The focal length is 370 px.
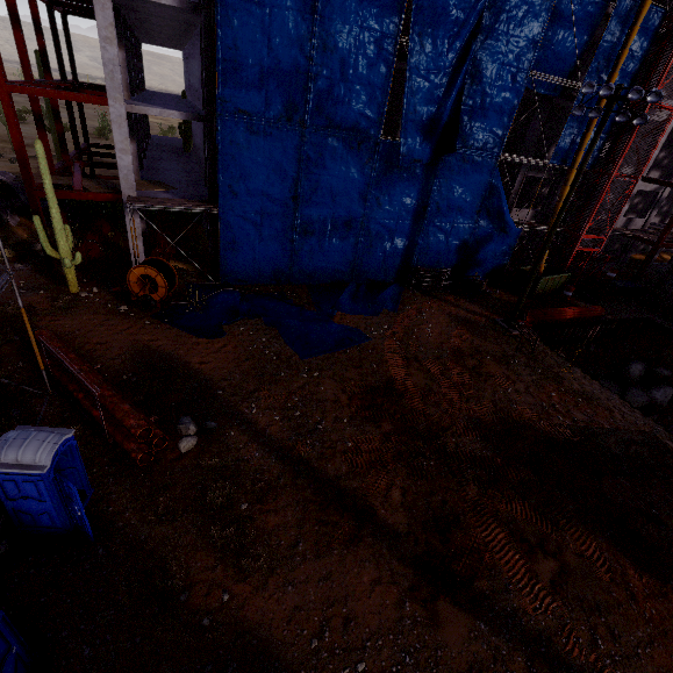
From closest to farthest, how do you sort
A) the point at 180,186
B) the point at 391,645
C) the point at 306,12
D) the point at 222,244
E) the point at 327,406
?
the point at 391,645 → the point at 327,406 → the point at 306,12 → the point at 222,244 → the point at 180,186

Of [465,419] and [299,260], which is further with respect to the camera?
[299,260]

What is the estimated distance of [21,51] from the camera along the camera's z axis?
56.6 feet

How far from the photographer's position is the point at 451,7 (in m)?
17.2

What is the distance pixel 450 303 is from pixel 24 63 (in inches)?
971

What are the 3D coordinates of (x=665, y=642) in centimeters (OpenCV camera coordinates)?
(742, 692, 833)

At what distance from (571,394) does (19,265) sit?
27.5 meters

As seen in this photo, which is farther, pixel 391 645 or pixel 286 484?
pixel 286 484

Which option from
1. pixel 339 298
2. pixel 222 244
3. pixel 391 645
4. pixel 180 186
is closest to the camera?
pixel 391 645

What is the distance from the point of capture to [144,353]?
46.8ft

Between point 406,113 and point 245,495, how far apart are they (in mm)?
18701

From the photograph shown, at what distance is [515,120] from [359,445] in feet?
91.8

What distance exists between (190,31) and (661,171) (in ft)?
137

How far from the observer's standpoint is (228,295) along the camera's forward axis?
18.6m

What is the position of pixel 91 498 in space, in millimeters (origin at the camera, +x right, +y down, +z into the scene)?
(-6142, 4052, 9061)

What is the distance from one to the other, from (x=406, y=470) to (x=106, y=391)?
30.8 feet

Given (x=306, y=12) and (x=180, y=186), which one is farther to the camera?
(x=180, y=186)

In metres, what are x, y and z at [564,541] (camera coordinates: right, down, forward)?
(6.30, 5.69, 10.25)

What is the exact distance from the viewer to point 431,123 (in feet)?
64.0

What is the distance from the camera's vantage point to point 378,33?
665 inches

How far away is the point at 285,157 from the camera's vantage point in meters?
18.2

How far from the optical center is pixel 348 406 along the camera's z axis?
13.6m

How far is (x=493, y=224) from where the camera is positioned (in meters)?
24.8
